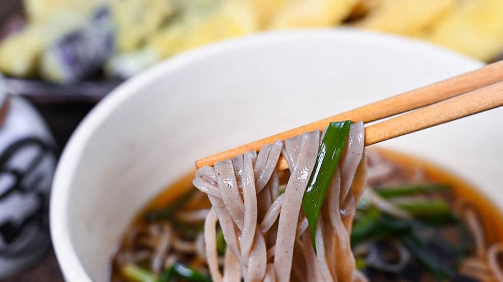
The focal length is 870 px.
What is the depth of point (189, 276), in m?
0.304
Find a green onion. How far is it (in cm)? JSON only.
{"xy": [324, 171], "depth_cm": 23.4}
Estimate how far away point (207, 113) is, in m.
0.335
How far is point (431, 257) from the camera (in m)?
0.316
